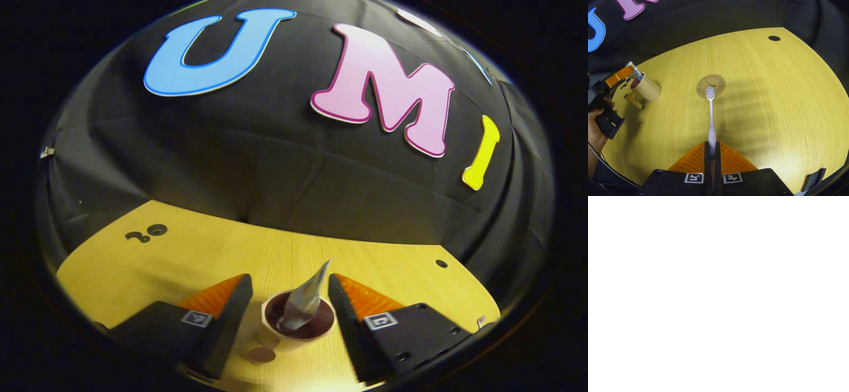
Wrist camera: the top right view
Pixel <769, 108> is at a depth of 25.6 cm.
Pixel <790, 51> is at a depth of 33.8 cm.
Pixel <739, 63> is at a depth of 36.3 cm.
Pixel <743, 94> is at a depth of 29.6 cm.
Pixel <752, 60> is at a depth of 35.6 cm.
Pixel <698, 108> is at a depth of 30.5 cm.
